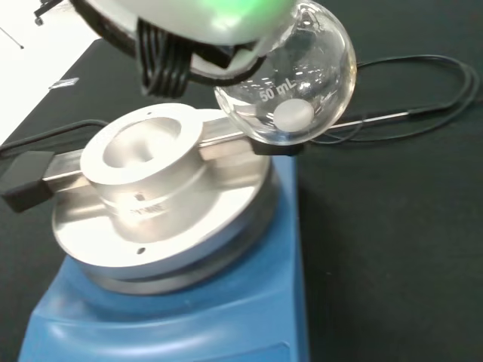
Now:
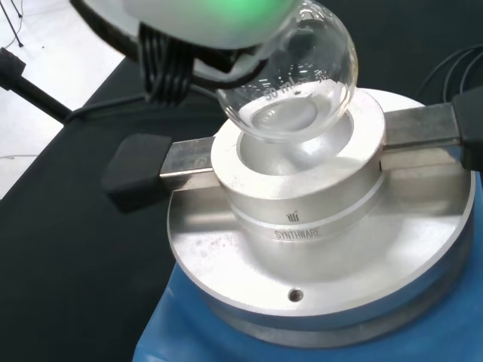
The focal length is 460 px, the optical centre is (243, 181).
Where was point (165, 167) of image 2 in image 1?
[47, 172]
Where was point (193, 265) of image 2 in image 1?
[70, 243]
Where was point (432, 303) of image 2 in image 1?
[245, 250]
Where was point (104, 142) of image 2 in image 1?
hidden
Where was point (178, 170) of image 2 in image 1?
[57, 174]
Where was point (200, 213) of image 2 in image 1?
[78, 207]
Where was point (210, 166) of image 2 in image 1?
[80, 168]
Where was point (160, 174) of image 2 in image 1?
[43, 178]
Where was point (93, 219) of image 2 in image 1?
[3, 239]
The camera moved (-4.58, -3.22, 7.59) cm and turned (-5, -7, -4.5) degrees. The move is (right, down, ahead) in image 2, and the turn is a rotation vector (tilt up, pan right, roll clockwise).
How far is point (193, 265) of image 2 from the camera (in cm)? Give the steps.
Same point in image 1: (70, 243)
Lens distortion: small
Corrected for the turn = (70, 243) rotated by (5, 7, 4.5) degrees = (130, 190)
Disparity in y = 190 - 265 = -75 px
Pixels from centre = 190 - 181 = 9 px
Depth = (focal length · move down - pixels from centre · move ahead) / disparity = (460 · (-3.22) - 9 · 7.59) / (-75) = (-1481.2 - 68.31) / (-75) = -1549.51 / (-75) = 20.7 cm
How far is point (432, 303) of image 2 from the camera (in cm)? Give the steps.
Same point in image 1: (245, 250)
Lens distortion: small
Corrected for the turn = (245, 250) rotated by (5, 7, 4.5) degrees = (297, 212)
Disparity in x = 297 - 432 = -135 px
Pixels from centre = 297 - 243 = 54 px
Depth = (focal length · move right - pixels from centre · move ahead) / disparity = (460 · (-4.58) - 54 · 7.59) / (-135) = (-2106.8 - 409.86) / (-135) = -2516.66 / (-135) = 18.6 cm
